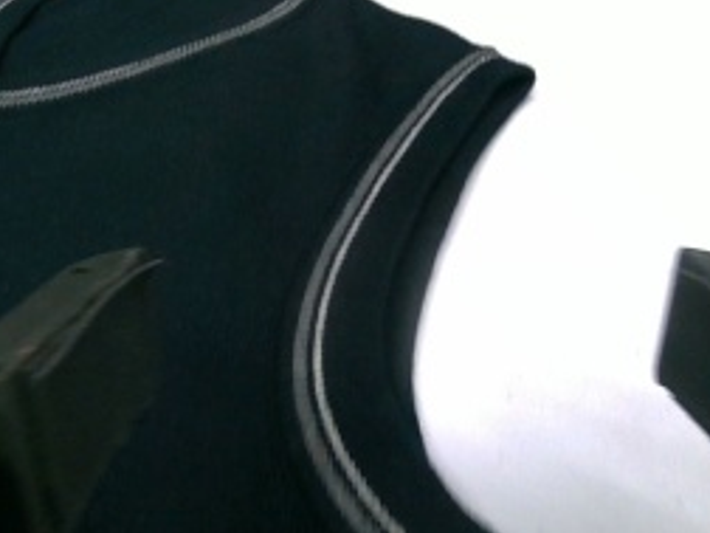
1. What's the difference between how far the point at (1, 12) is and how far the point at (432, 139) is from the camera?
roughly 7.5 centimeters
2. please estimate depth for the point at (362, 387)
roughly 14.9 centimeters
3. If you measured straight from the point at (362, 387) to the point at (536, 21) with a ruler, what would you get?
roughly 21.7 centimeters
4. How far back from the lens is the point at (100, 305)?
roughly 8.1 centimeters
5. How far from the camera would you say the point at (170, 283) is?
roughly 17.2 centimeters
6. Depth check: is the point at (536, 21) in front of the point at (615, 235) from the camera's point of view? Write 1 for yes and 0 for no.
0
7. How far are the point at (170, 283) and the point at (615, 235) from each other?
roughly 13.4 centimeters
